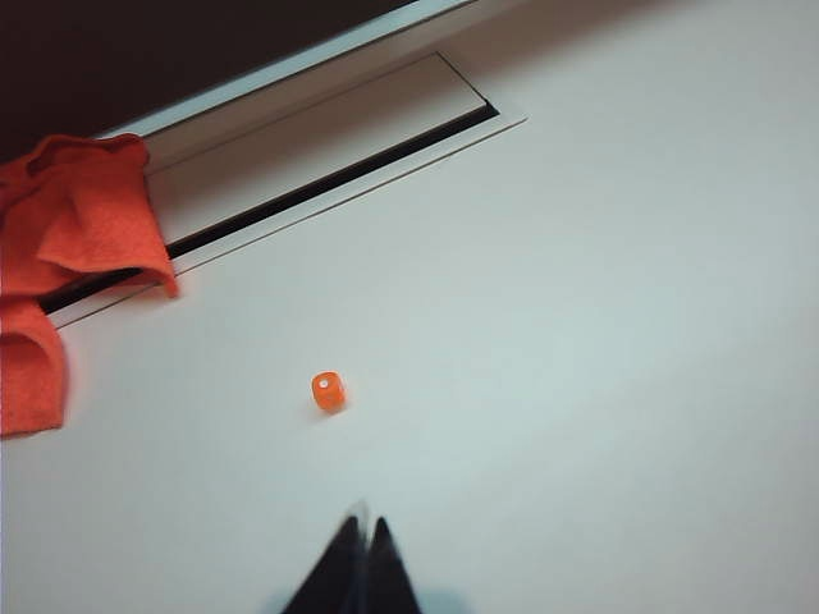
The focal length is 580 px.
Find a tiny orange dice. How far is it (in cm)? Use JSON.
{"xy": [329, 390], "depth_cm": 25.1}
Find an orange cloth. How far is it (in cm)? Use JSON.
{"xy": [77, 230], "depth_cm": 33.1}
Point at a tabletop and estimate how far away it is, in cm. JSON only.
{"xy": [321, 186], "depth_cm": 35.2}
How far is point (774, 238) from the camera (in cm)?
26.9
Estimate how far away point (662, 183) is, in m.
0.302
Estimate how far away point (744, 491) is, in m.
0.207
